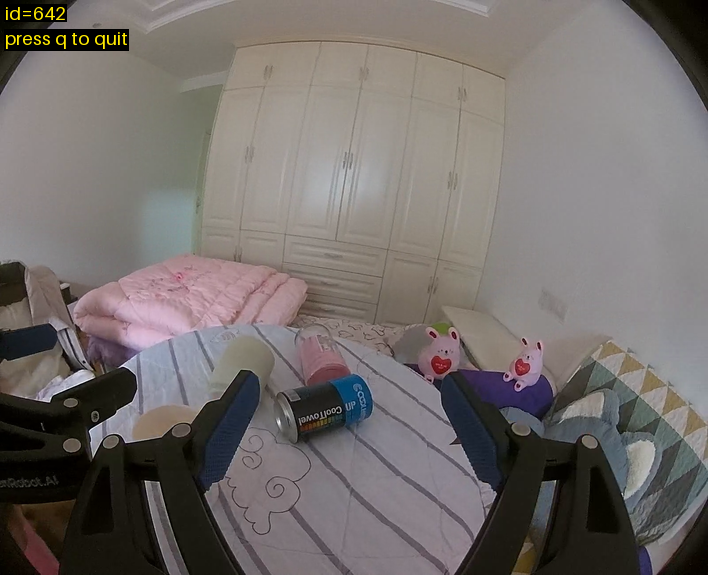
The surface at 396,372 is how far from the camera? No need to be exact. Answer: Approximately 474 mm
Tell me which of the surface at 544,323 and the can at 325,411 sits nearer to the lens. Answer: The can at 325,411
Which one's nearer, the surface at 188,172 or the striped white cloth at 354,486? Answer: The striped white cloth at 354,486
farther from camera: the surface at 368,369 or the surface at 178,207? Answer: The surface at 178,207
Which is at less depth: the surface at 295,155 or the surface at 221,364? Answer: The surface at 221,364
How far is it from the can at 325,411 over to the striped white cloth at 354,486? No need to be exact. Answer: Approximately 93 mm
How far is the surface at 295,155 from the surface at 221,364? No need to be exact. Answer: Approximately 1916 mm
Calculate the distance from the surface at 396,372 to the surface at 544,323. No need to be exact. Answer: Approximately 1102 mm
